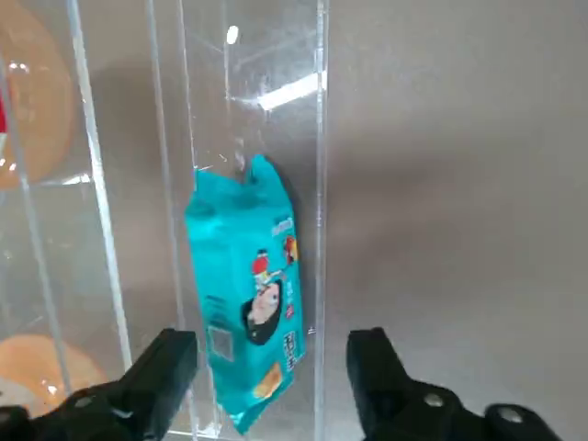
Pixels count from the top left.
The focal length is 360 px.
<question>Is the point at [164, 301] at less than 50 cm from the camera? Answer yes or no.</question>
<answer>Yes.</answer>
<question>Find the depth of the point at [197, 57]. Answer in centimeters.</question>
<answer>About 18.1 cm.</answer>
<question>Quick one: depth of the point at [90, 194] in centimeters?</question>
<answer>About 21.0 cm.</answer>
